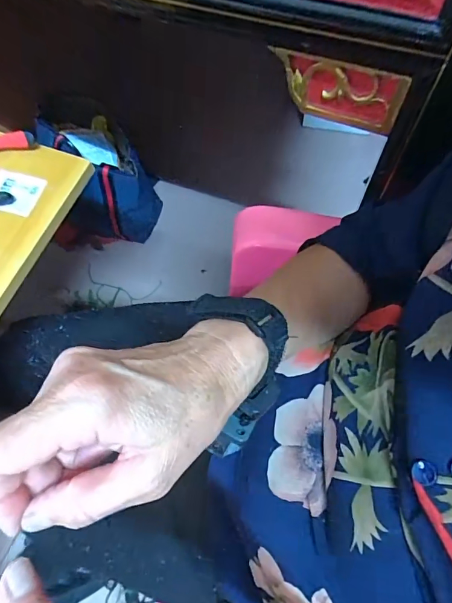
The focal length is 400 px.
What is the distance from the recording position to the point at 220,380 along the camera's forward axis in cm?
19.7

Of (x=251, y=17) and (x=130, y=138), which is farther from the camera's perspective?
(x=130, y=138)

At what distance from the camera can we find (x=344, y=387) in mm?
274

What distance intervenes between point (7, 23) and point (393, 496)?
962 mm

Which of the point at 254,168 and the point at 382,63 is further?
the point at 254,168

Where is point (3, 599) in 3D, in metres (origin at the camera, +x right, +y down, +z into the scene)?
(-0.088, 0.118, 0.147)

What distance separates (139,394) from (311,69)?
0.308 m

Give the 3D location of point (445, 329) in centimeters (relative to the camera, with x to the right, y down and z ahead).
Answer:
(11.8, 1.7, 21.3)

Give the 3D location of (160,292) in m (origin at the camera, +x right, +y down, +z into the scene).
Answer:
(-0.158, -0.014, 0.951)

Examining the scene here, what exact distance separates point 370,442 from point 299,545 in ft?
0.314

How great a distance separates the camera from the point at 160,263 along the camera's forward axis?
3.192ft

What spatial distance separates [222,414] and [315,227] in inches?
10.96

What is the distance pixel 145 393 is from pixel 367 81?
30.5cm

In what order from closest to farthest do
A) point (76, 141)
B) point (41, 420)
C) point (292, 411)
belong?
point (41, 420) → point (292, 411) → point (76, 141)

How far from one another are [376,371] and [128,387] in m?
0.171

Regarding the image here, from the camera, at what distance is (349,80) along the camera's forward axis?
339 mm

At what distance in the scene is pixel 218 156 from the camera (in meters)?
0.980

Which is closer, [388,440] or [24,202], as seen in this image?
[388,440]

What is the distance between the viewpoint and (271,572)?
0.284 m

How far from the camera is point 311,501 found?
0.866ft

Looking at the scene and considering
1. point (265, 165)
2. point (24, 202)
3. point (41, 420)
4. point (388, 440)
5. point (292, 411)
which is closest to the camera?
point (41, 420)

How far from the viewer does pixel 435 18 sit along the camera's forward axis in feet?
0.895

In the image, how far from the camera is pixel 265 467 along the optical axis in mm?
296
